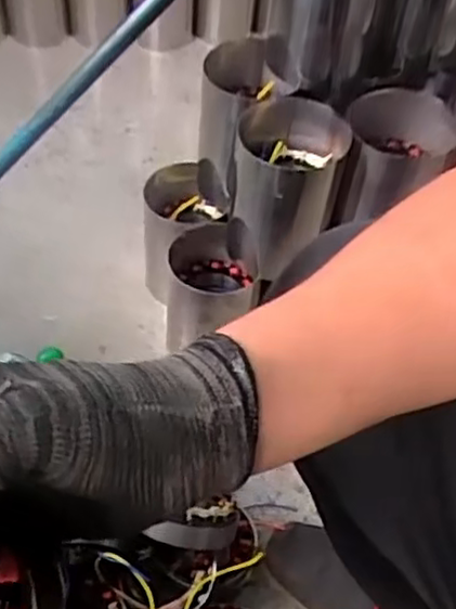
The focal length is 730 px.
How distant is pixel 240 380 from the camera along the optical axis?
297mm

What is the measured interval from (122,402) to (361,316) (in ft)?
0.408

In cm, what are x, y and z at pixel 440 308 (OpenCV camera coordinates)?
(9.9, 0.4, 36.0)

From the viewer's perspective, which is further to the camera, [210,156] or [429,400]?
[210,156]

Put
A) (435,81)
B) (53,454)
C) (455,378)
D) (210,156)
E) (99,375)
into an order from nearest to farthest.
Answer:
(53,454) < (99,375) < (455,378) < (435,81) < (210,156)

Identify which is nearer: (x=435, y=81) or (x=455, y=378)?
(x=455, y=378)

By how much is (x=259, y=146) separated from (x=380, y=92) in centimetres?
14.7

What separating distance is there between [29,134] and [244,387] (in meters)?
0.254

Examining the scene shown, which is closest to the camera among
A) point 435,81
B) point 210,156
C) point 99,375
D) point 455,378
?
point 99,375

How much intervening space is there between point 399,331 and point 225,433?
0.106 metres

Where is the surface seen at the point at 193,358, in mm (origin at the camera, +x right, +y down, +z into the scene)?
(-15, 23, 303)

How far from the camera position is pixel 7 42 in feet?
4.783

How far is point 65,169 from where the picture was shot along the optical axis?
4.091 feet

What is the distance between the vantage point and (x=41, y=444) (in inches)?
9.74

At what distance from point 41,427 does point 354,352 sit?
0.151 meters

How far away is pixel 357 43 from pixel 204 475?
2.612 feet

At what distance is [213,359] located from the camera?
11.83 inches

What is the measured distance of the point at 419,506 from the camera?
49.9 cm

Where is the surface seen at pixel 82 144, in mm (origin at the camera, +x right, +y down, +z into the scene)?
(-248, -263, 1288)

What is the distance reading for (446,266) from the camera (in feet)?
1.173

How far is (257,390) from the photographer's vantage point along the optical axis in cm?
30.1

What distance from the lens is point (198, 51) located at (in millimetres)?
1495
